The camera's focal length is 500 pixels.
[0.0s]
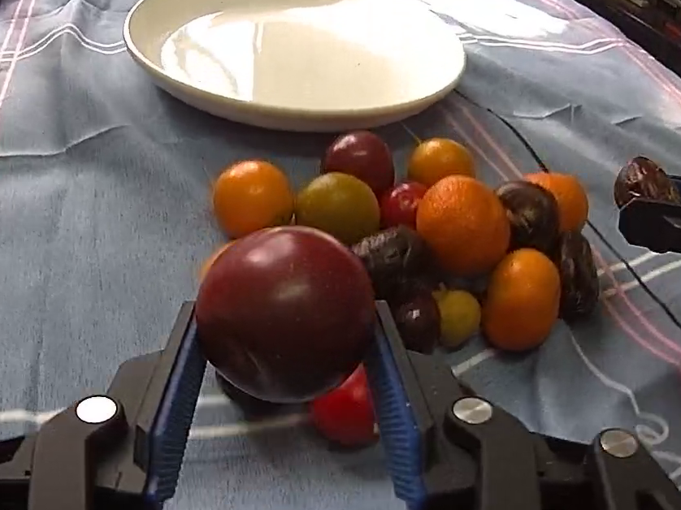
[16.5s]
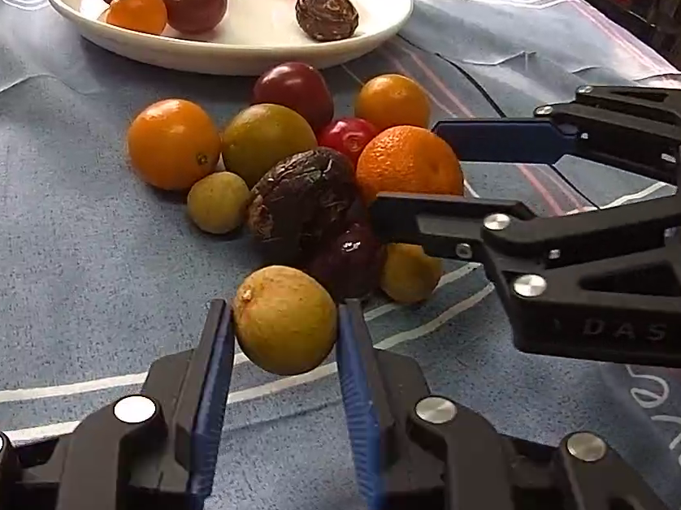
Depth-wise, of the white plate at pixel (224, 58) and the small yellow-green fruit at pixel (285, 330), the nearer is the small yellow-green fruit.
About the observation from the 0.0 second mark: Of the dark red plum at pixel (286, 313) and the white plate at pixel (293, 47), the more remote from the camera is the white plate.
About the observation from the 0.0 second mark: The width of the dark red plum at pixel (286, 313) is 0.040 meters.
